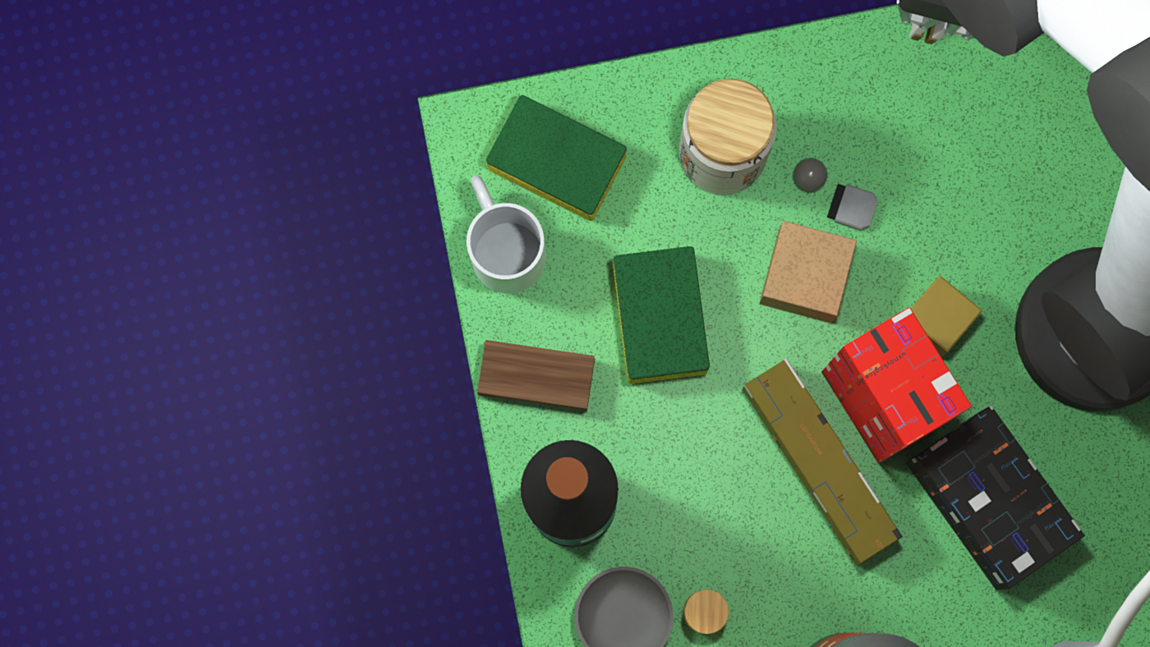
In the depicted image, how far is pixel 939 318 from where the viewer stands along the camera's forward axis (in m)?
1.741

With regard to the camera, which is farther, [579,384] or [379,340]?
[379,340]

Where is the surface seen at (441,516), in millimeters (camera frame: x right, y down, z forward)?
(-170, 247, 2608)

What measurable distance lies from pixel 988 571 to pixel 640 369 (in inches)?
13.38

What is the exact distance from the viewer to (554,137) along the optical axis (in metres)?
1.782

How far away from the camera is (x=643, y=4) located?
8.874 feet

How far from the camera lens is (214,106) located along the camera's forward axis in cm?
269.1

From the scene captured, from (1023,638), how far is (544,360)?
1.556ft

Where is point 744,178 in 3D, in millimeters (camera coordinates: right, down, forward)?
(145, -124, 1749)

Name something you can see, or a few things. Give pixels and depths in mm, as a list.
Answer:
- plug (853, 207): 1793 mm

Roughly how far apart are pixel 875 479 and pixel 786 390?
0.114 meters

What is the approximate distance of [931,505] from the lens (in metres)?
1.764

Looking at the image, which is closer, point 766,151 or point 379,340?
point 766,151

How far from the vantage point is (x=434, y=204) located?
266.8 cm

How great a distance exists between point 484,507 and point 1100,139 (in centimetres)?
106.5

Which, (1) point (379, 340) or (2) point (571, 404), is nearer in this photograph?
(2) point (571, 404)

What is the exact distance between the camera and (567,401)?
175.5 cm

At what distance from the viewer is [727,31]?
106.22 inches
